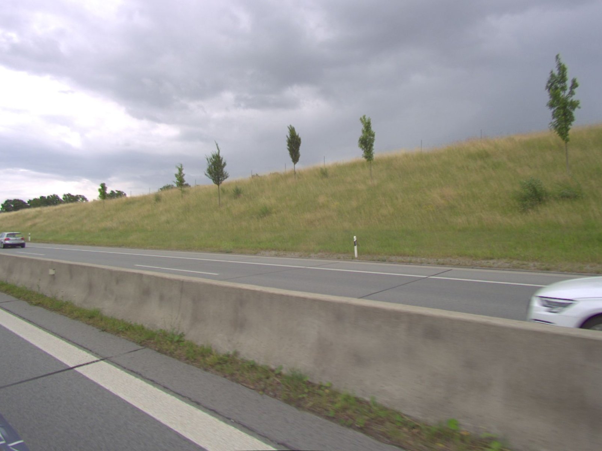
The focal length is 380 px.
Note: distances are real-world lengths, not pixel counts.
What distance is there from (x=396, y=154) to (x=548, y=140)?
12450mm

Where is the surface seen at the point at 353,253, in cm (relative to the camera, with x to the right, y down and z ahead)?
(282, 144, 2041)

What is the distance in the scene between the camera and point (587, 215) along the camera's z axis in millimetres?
17554

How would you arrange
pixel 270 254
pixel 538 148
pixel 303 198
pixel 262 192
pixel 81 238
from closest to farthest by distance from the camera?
pixel 270 254
pixel 538 148
pixel 303 198
pixel 262 192
pixel 81 238

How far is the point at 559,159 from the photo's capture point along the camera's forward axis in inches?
987

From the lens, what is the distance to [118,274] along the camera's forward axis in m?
14.0

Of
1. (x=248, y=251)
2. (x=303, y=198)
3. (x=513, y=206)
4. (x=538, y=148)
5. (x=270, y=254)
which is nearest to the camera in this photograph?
(x=513, y=206)

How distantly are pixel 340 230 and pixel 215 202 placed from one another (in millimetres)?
22183

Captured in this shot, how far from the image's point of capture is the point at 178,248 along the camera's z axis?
1184 inches

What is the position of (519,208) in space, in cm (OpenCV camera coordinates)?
(1126, -84, 1997)

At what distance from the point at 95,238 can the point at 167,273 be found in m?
33.5

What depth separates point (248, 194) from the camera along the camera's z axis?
135ft

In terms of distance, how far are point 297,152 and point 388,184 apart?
1240 centimetres

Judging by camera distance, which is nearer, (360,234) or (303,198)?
(360,234)

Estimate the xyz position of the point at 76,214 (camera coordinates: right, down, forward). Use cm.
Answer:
(-3837, -180, 6243)

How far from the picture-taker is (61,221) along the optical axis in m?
59.9

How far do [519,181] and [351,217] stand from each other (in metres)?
9.83

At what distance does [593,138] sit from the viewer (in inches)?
1001

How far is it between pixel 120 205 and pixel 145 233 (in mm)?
22526

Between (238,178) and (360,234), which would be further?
(238,178)

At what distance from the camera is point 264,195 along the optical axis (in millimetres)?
38634

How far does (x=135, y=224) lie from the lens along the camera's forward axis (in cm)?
4256

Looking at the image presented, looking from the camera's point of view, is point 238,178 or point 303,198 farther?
point 238,178
